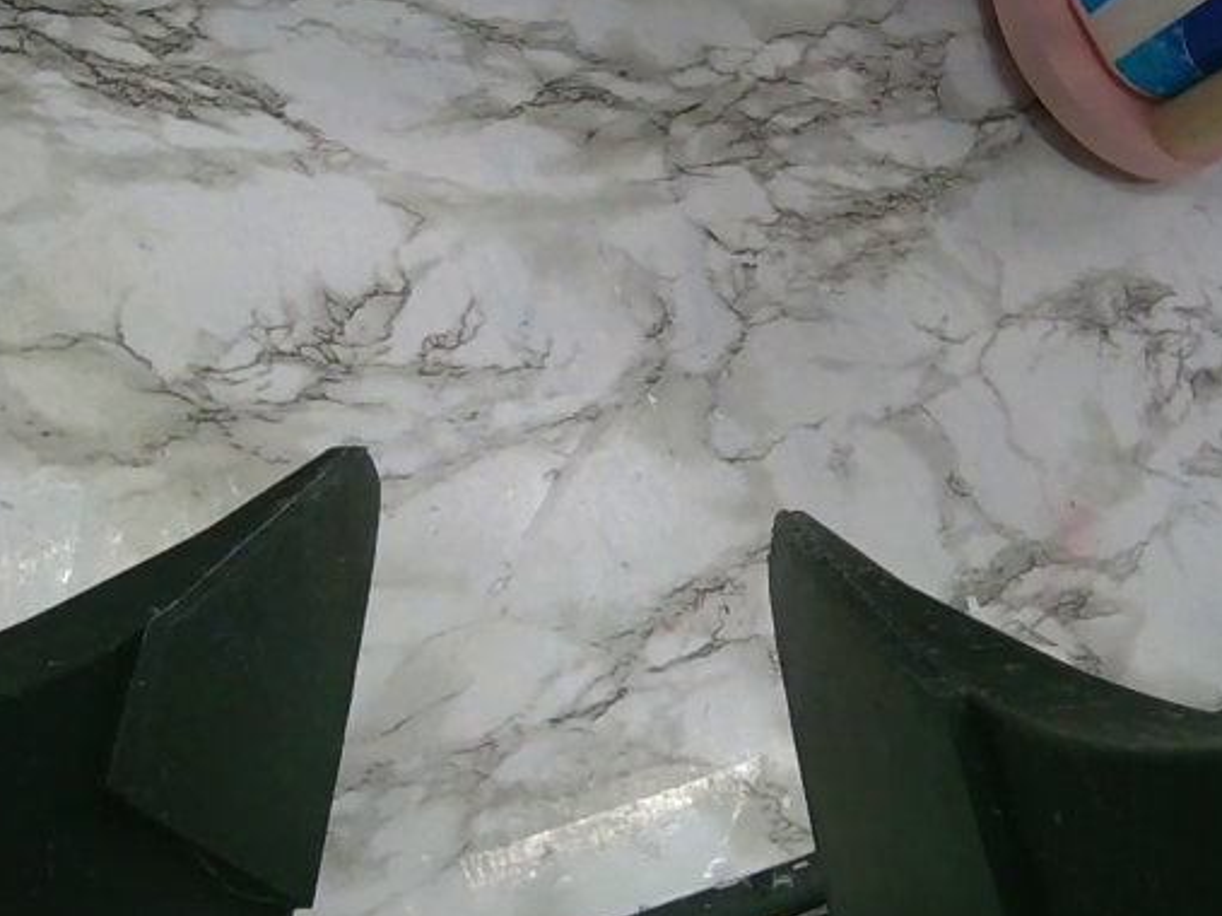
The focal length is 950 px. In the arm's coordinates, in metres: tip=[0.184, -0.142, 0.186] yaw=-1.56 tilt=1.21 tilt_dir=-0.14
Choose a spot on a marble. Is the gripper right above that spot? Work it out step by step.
Marble: at (647, 201)
Spot straight below the gripper: (377, 628)
Error right in the image ≈ 0.097 m
Error up in the image ≈ 0.174 m
Image right, in the arm's axes = (cos(yaw), sin(yaw)) = (cos(-1.56), sin(-1.56)) = (0.011, -1.000)
Image up, in the arm's axes = (-sin(yaw), cos(yaw)) = (1.000, 0.011)
Move = error right × image right + error up × image up = 0.097 × (0.011, -1.000) + 0.174 × (1.000, 0.011) = (0.175, -0.095) m
New position = tip + move = (0.184, -0.142) + (0.175, -0.095) = (0.359, -0.237) m
Length of the move = √(0.175² + (-0.095)²) = 0.199 m
Lined up (within 0.02 m)? 0.199 ≥ 0.02, so no
